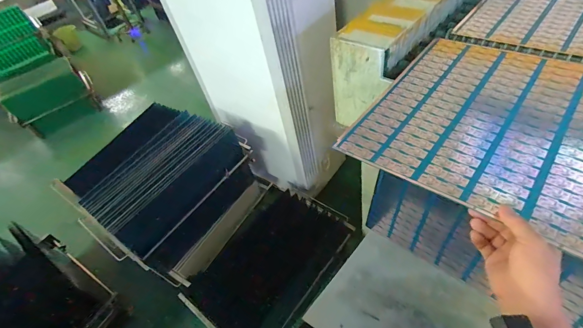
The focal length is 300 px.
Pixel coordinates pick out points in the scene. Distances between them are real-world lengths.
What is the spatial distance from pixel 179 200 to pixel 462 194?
3.331ft

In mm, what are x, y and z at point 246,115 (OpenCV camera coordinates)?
(-236, -252, 1580)

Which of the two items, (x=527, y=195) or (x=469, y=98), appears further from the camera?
(x=469, y=98)

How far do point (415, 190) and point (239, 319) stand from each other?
87.4 centimetres

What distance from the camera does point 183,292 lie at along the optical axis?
1232 mm

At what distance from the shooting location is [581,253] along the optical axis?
368mm

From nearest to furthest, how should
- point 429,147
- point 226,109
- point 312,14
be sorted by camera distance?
point 429,147
point 312,14
point 226,109

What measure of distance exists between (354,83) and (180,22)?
857mm

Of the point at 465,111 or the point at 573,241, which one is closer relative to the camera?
the point at 573,241

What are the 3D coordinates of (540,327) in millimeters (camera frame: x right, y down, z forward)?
(257, 169, 313)

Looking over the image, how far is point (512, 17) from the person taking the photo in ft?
2.532

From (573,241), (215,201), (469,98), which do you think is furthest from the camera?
(215,201)

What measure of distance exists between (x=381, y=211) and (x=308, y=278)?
49.9 cm

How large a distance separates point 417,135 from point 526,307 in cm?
30.3

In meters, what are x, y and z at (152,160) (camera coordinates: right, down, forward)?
(-0.561, -0.014, 1.221)

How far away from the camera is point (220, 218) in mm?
1329

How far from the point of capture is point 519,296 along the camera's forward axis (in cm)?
34.4

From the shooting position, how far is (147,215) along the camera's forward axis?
1129 millimetres

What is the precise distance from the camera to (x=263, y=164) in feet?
5.313

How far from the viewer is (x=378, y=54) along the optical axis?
66.7 cm

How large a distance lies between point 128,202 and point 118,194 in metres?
0.043

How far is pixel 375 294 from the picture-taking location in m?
0.833

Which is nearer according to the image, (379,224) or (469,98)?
(469,98)
